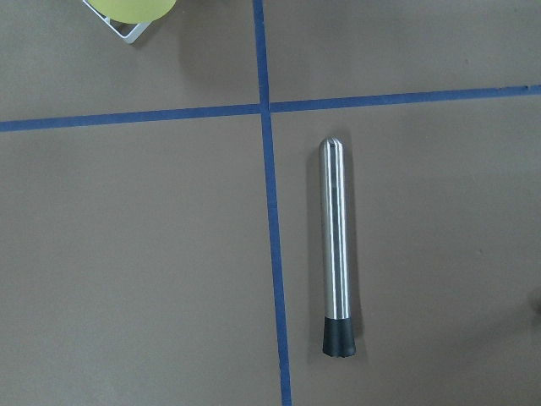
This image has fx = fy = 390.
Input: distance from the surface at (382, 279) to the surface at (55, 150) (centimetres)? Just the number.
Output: 35.1
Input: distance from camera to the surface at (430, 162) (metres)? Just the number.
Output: 0.397
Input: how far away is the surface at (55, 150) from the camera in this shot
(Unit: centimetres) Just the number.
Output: 38.9
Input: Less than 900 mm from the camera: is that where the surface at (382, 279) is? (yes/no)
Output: yes
